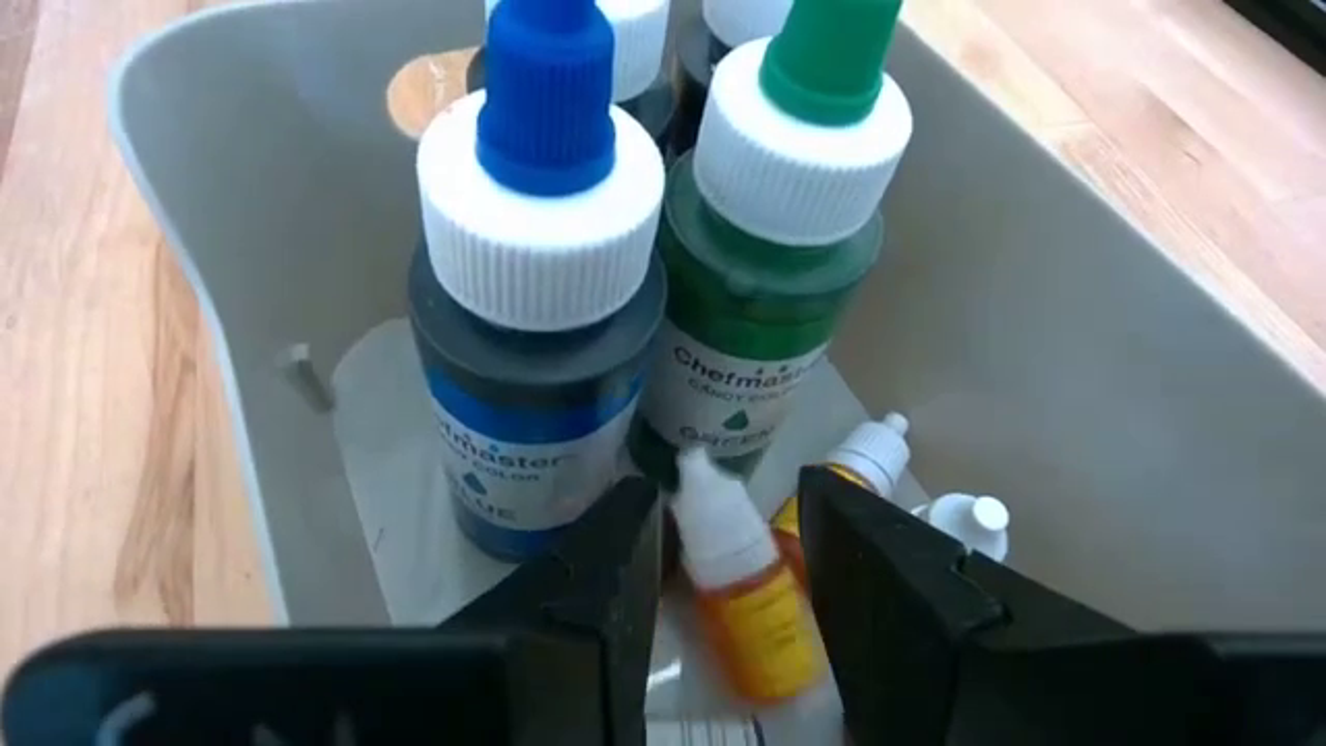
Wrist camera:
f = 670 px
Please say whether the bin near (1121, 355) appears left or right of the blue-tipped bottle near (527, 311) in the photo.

right

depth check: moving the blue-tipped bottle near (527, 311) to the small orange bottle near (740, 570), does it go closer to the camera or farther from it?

farther

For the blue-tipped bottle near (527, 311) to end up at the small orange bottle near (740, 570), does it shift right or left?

right

